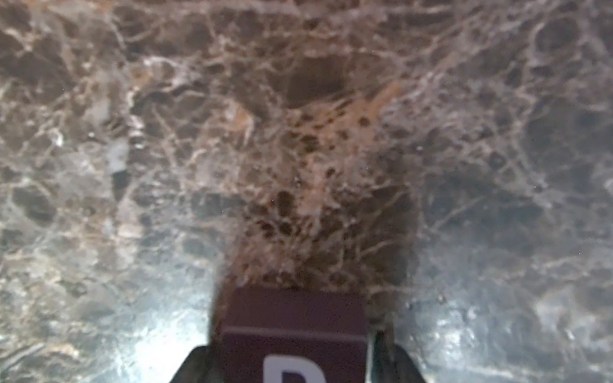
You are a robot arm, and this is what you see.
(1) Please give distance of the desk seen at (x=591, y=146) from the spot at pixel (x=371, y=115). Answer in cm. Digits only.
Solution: 4.5
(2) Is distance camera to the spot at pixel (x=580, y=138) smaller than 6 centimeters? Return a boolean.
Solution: false
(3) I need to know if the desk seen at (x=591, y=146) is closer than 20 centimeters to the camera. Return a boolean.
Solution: true
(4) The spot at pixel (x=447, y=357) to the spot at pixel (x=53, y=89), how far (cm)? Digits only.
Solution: 10.7
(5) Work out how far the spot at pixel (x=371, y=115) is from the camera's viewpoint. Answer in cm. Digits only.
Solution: 8.3
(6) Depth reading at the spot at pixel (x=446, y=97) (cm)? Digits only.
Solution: 8.1
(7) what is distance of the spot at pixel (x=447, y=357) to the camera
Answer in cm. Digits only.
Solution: 10.2
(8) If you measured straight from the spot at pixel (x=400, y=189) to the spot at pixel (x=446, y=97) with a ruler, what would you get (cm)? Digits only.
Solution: 2.1
